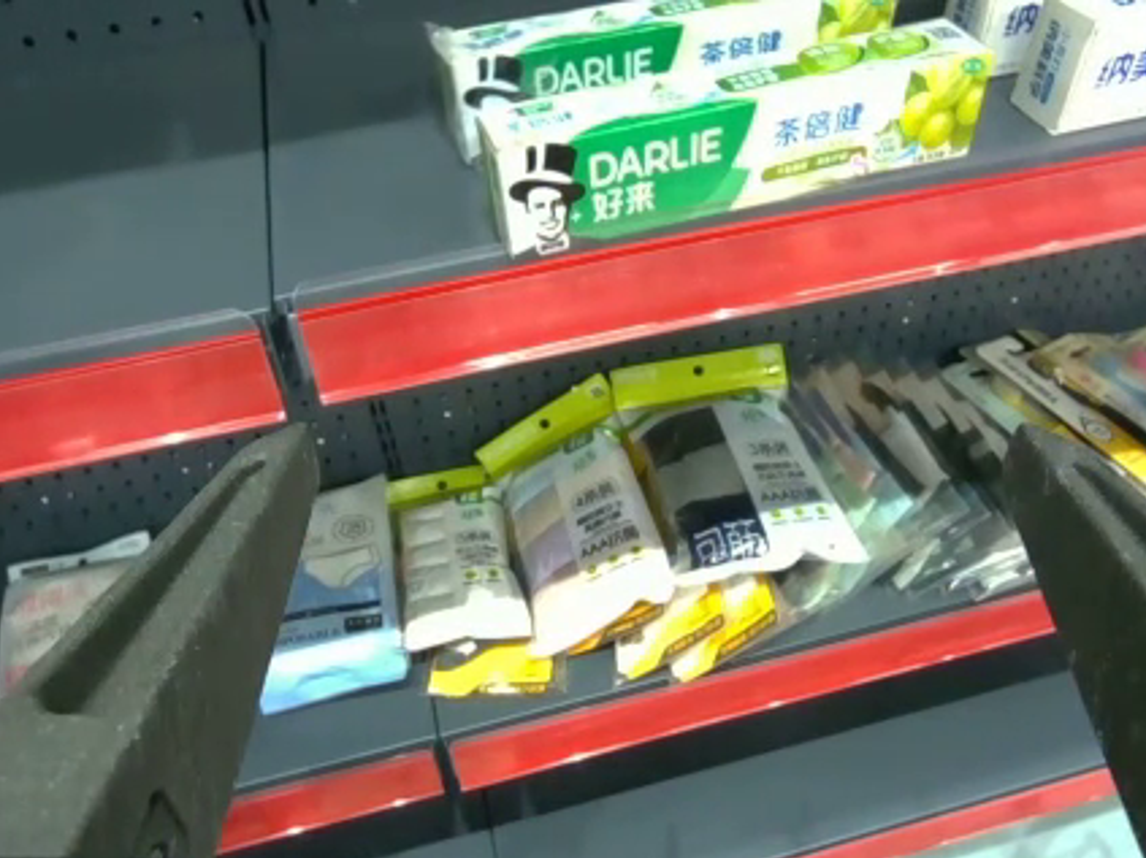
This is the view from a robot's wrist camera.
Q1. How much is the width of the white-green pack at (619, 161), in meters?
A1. 0.054 m

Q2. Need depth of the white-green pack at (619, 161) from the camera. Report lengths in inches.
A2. 14.2 in

